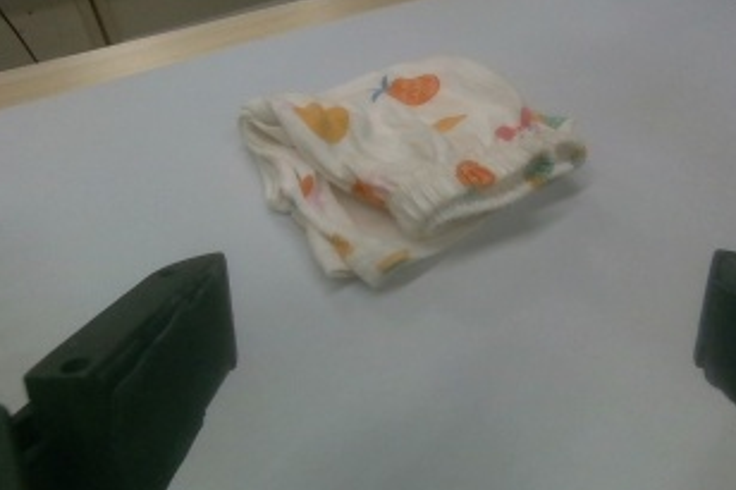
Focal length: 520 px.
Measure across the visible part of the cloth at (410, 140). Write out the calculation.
True size ≈ 13.6 cm
Opposite edges: (283, 209), (513, 86)
Size in pixels = √((513 − 283)² + (209 − 86)²) = 261 px
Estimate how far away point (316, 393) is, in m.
0.179
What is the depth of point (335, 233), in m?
0.217
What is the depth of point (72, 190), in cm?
24.9
